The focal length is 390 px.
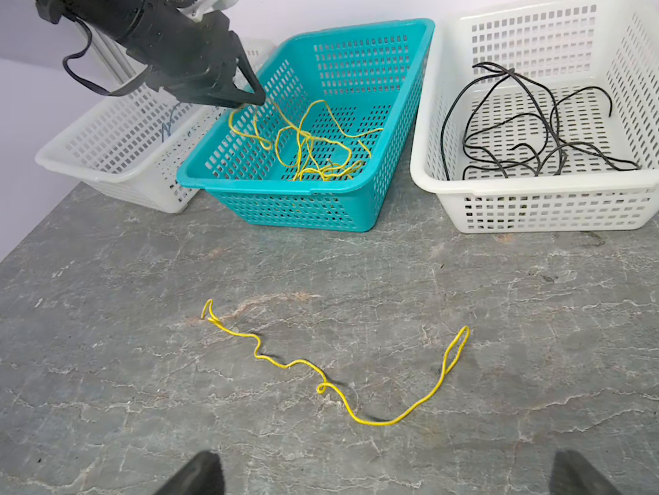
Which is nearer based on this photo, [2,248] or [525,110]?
[525,110]

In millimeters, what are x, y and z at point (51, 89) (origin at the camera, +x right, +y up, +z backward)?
(-525, 283, -839)

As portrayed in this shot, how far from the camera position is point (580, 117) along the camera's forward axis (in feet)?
1.55

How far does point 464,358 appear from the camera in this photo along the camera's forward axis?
346mm

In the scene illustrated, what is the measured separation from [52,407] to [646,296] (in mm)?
634

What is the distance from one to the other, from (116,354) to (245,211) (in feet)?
0.71

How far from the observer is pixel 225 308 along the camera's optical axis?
1.604 ft

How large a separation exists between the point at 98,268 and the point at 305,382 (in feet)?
1.33

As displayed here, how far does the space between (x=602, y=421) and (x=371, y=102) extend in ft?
1.79

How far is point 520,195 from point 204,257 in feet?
1.35

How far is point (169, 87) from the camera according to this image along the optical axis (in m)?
0.43

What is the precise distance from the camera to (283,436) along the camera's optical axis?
1.197 ft

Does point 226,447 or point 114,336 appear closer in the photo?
point 226,447

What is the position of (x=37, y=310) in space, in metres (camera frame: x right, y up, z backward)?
(-0.400, -0.083, -0.610)

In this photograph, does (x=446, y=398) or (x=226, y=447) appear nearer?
(x=446, y=398)

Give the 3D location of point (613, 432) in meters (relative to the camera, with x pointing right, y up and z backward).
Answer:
(0.219, -0.133, -0.270)

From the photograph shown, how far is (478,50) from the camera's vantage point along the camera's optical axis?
549mm

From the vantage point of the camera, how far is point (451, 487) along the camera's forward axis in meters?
0.29

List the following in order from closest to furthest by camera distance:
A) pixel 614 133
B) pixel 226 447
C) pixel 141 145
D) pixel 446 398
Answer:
pixel 446 398 → pixel 226 447 → pixel 614 133 → pixel 141 145

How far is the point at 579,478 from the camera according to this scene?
73mm

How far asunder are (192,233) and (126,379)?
0.20 m

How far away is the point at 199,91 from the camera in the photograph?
42.6cm

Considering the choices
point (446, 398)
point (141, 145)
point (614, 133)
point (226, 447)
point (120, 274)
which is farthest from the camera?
point (141, 145)
